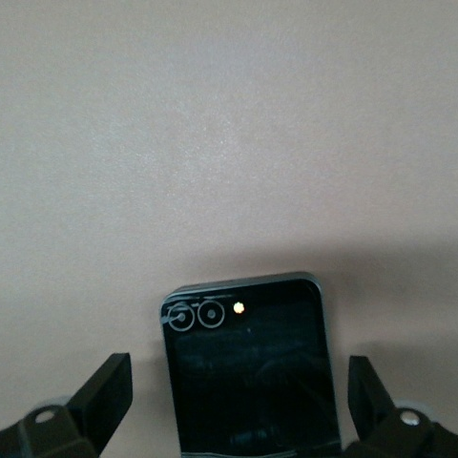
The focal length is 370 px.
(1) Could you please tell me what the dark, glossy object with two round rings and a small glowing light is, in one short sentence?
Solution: It is a phone, seen from its camera side.
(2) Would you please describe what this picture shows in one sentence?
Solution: A black phone with two camera lenses and a bright little light lies on a plain, pale surface between two black gripper fingers.
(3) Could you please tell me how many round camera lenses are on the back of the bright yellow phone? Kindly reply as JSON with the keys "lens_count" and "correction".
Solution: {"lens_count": 2, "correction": "The phone is black, not bright yellow."}
